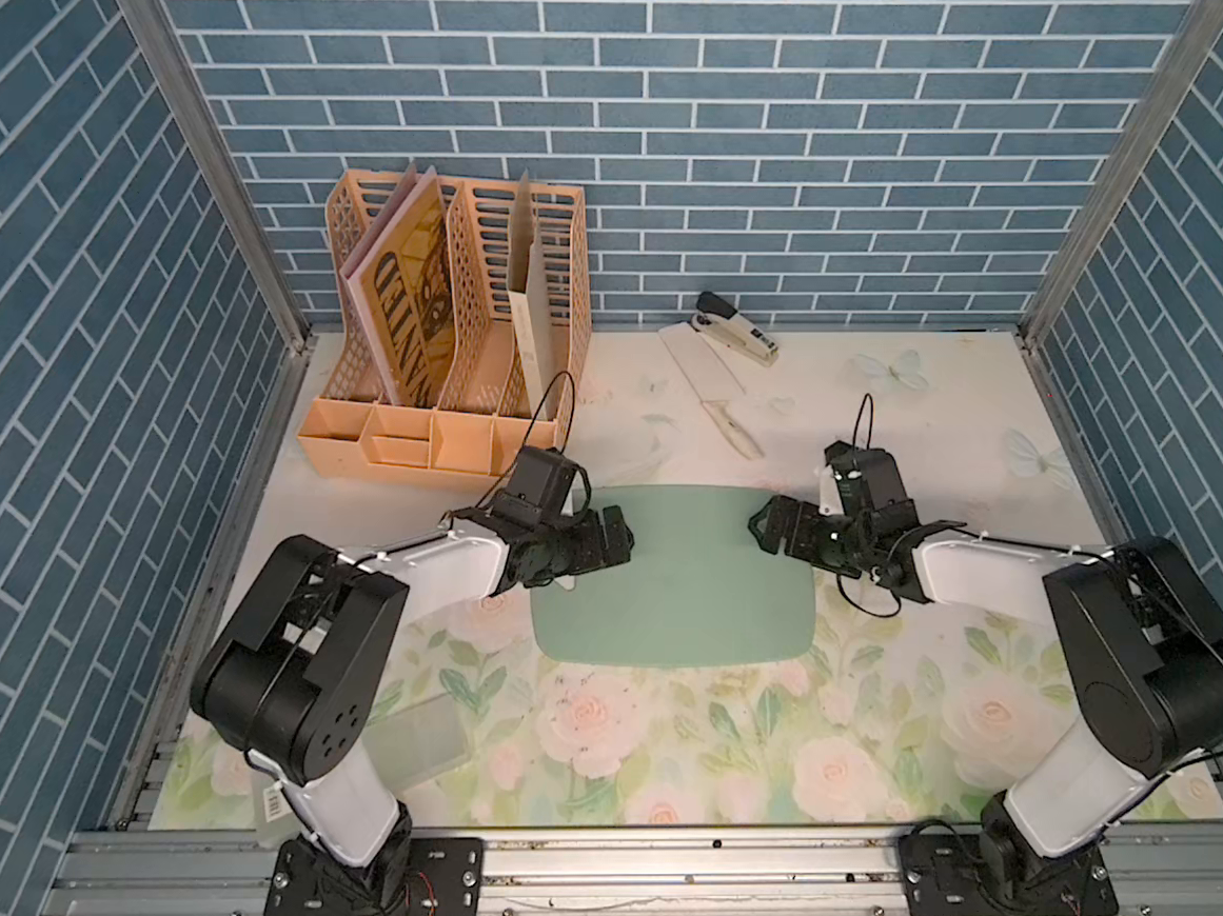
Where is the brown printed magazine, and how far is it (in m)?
(399, 278), 0.953 m
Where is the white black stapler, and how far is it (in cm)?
(713, 317), 121.1 cm
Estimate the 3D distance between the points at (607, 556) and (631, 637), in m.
0.124
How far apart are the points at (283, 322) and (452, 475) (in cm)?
43.9
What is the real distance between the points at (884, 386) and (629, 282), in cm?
42.0
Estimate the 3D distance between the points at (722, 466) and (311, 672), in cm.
71.3
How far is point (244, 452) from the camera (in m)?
1.128
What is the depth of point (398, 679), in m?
0.882
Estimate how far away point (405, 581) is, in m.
0.525
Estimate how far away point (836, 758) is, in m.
0.832
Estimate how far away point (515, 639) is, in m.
0.909
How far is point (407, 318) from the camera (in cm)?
99.1
